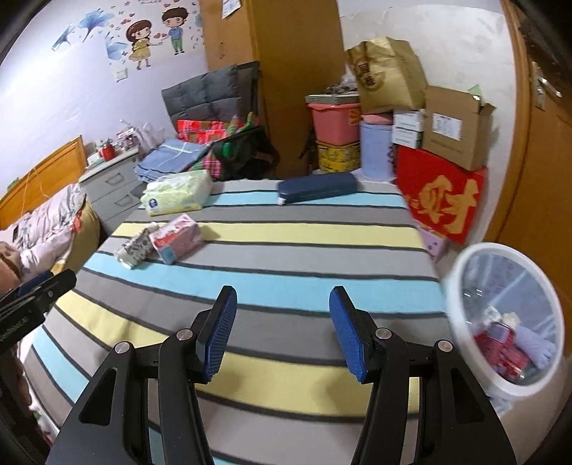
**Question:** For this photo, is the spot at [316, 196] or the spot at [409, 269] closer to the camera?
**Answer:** the spot at [409, 269]

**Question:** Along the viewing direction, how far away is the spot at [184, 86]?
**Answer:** ~27 inches

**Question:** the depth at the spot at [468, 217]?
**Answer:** ~24 inches

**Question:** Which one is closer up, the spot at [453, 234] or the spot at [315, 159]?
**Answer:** the spot at [453, 234]

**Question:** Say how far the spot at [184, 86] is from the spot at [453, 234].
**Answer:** ~50 inches

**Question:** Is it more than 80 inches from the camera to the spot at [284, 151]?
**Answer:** no

